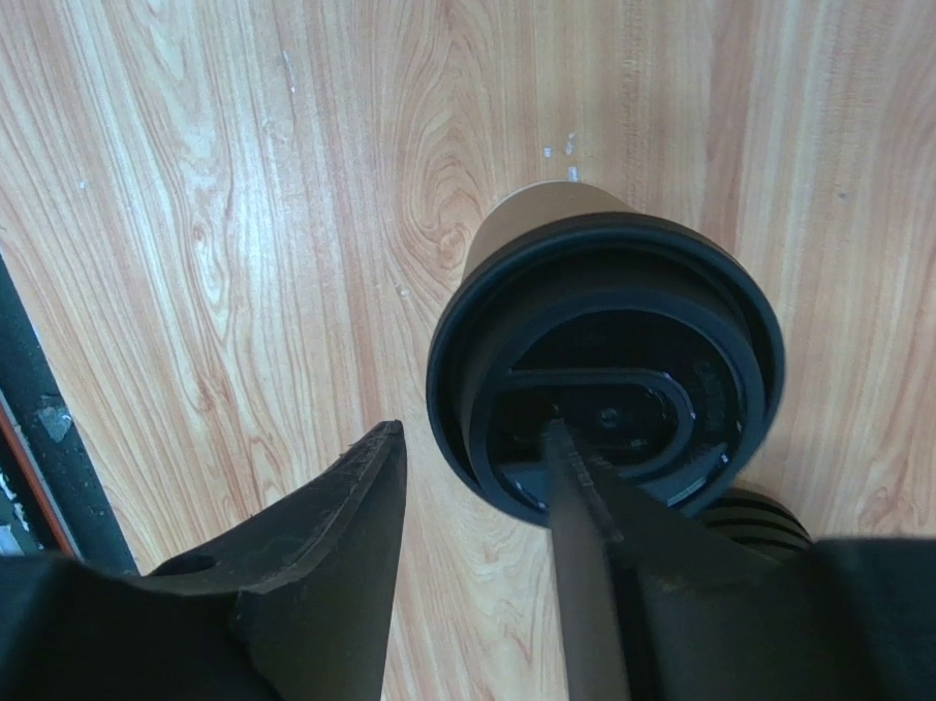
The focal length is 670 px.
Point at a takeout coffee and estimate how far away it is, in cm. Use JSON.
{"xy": [629, 324], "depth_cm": 14.2}
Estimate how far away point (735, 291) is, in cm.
14.9
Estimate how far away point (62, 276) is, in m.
0.25
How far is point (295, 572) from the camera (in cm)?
6.7
